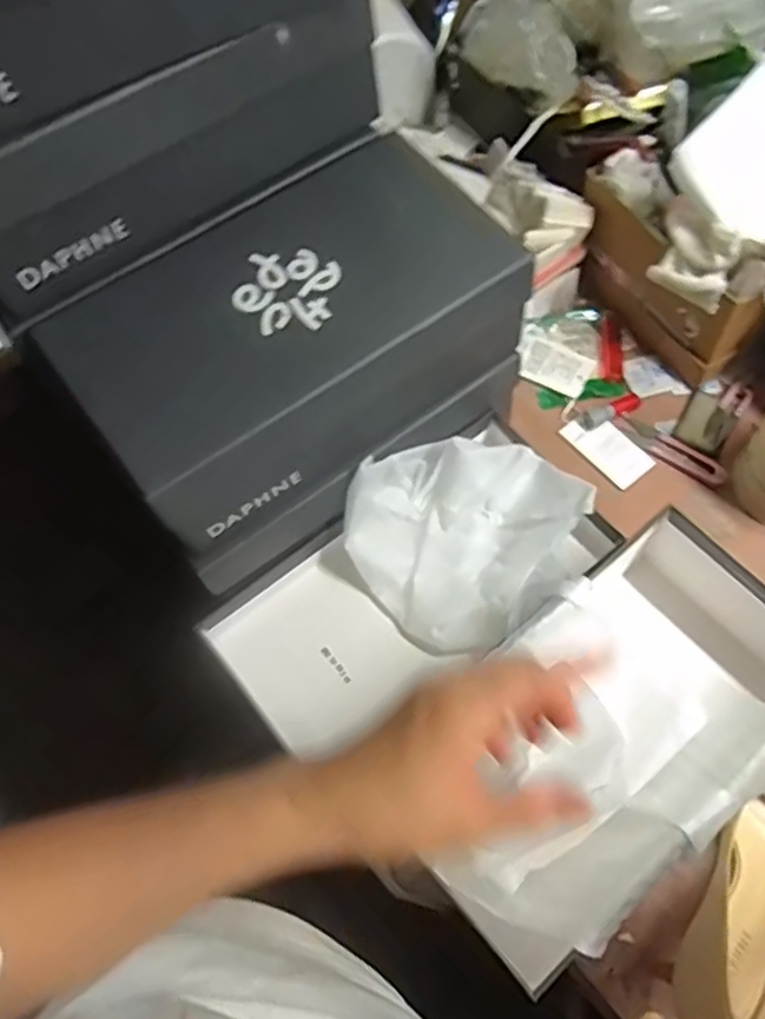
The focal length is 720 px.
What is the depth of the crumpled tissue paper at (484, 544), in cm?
57.2
